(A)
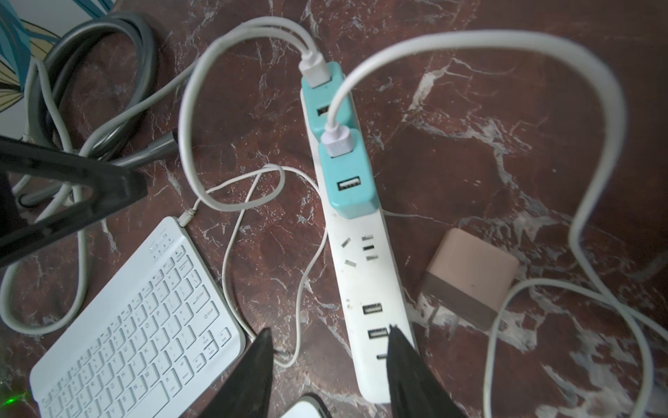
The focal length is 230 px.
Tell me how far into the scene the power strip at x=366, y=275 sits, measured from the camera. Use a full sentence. The distance between the camera and the power strip at x=366, y=275 comes out to 0.159 metres.
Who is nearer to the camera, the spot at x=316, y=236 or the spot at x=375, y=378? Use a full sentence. Between the spot at x=316, y=236 and the spot at x=375, y=378, the one that comes first in depth is the spot at x=375, y=378.
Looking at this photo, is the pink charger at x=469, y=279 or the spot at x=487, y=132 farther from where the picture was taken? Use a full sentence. Ranking the pink charger at x=469, y=279 and the spot at x=487, y=132 by depth, the farther comes out as the spot at x=487, y=132.
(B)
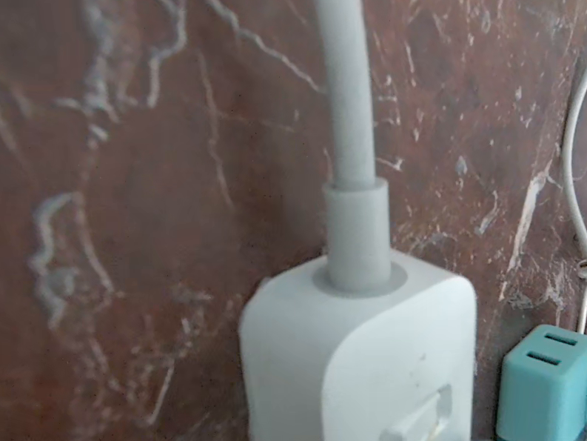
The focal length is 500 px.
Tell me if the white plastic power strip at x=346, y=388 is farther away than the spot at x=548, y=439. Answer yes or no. no
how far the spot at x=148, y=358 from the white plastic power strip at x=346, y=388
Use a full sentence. A straight line from the spot at x=148, y=358 to the white plastic power strip at x=346, y=388 would be 0.032 metres long.
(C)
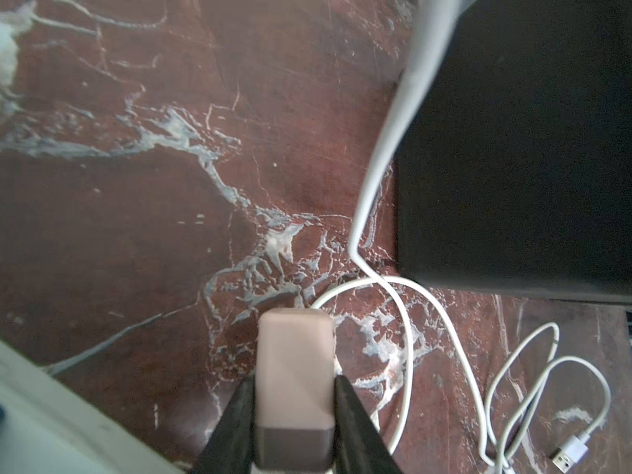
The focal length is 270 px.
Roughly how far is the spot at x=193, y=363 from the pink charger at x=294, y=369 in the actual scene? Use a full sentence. The straight-line distance between the spot at x=193, y=363 and the pink charger at x=294, y=369 is 0.048 metres.
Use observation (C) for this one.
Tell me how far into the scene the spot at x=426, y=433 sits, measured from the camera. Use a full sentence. The distance between the lens and the spot at x=426, y=433 is 0.171 metres.
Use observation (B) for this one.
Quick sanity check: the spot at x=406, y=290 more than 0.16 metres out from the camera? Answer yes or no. no
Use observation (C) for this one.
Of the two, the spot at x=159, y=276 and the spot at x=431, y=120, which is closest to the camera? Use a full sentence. Between the spot at x=159, y=276 and the spot at x=431, y=120, the lens is nearest to the spot at x=159, y=276.
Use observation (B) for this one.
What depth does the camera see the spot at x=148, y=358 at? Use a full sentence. Seen from the camera, the spot at x=148, y=358 lies at a depth of 0.081 metres.
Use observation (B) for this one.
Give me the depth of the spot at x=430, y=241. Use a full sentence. The distance between the lens and the spot at x=430, y=241 is 0.134 metres.
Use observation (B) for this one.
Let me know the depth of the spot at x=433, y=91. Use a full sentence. The spot at x=433, y=91 appears at a camera distance of 0.123 metres.
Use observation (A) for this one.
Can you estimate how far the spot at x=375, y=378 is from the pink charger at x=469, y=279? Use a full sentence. The pink charger at x=469, y=279 and the spot at x=375, y=378 are 0.082 metres apart.
